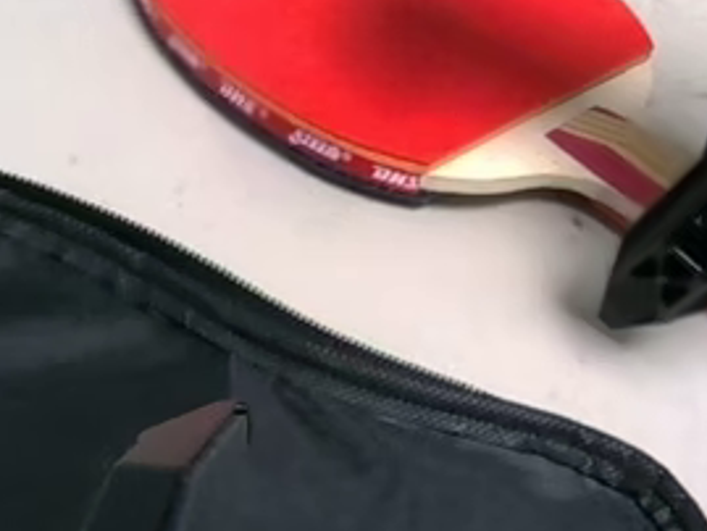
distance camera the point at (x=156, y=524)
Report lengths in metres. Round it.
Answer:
0.09
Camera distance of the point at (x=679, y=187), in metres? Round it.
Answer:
0.25
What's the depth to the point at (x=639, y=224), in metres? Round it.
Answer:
0.26
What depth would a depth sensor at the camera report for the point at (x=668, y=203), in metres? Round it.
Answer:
0.26
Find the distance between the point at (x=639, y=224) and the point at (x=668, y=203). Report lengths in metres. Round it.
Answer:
0.01
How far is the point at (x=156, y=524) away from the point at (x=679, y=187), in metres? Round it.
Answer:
0.19
